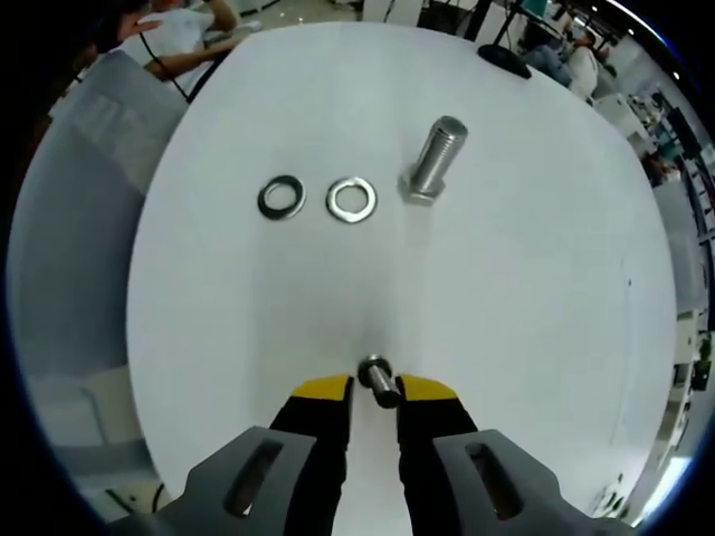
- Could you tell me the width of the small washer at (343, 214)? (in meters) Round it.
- ~0.03 m
